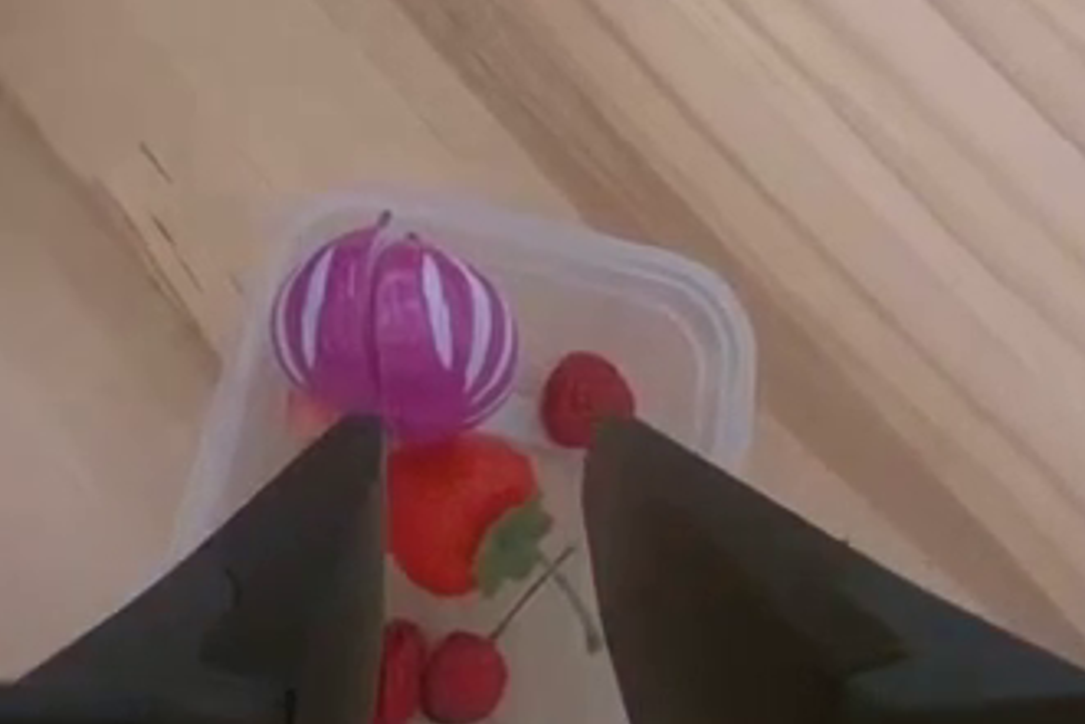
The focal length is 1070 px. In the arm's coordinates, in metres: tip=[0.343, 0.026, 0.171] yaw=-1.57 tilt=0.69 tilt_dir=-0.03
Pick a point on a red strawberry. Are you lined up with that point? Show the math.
Red strawberry: pixel (457, 502)
Spot straight below the gripper: (428, 556)
Offset right in the image ~ 0.007 m
Offset up in the image ~ 0.012 m
Image right, in the arm's axes = (cos(yaw), sin(yaw)) = (cos(-1.57), sin(-1.57)) = (0.001, -1.000)
Image up, in the arm's axes = (-sin(yaw), cos(yaw)) = (1.000, 0.001)
Move = offset right * image right + offset up * image up = 0.007 * (0.001, -1.000) + 0.012 * (1.000, 0.001) = (0.012, -0.007) m
New position = tip + move = (0.343, 0.026) + (0.012, -0.007) = (0.355, 0.019) m
Length of the move = sqrt(0.012**2 + (-0.007)**2) = 0.014 m
Lined up (within 0.02 m)? 0.014 < 0.02, so yes
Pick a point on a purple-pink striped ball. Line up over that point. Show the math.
Purple-pink striped ball: pixel (391, 325)
Spot straight below the gripper: (428, 556)
Offset right in the image ~ -0.010 m
Offset up in the image ~ 0.043 m
Image right, in the arm's axes = (cos(yaw), sin(yaw)) = (cos(-1.57), sin(-1.57)) = (0.001, -1.000)
Image up, in the arm's axes = (-sin(yaw), cos(yaw)) = (1.000, 0.001)
Move = offset right * image right + offset up * image up = -0.010 * (0.001, -1.000) + 0.043 * (1.000, 0.001) = (0.043, 0.010) m
New position = tip + move = (0.343, 0.026) + (0.043, 0.010) = (0.386, 0.036) m
Length of the move = sqrt(0.043**2 + 0.010**2) = 0.044 m
Lined up before the move (within 0.02 m)? 0.044 >= 0.02, so no
